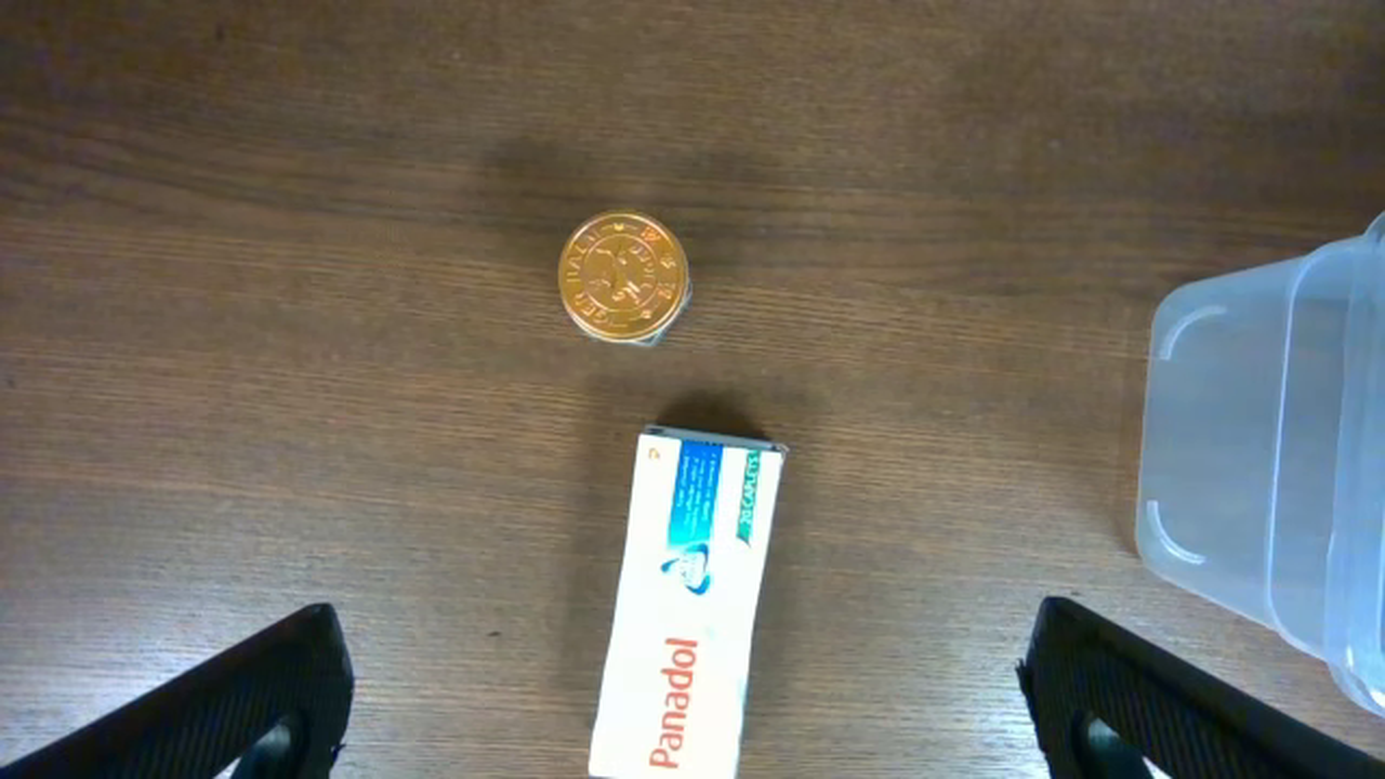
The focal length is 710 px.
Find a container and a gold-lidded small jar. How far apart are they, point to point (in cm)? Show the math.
Container: pixel (1262, 461), depth ≈ 19.6 cm
Gold-lidded small jar: pixel (622, 267), depth ≈ 21.3 cm
Difference across the image ≈ 19.1 cm
Depth difference = 21.3 − 19.6 = 1.7 cm
Total distance = √(difference across the image² + depth difference²) = √(19.1² + 1.7²) = 19.2 cm
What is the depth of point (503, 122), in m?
0.262
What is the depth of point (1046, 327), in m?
0.269
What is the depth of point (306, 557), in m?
0.261
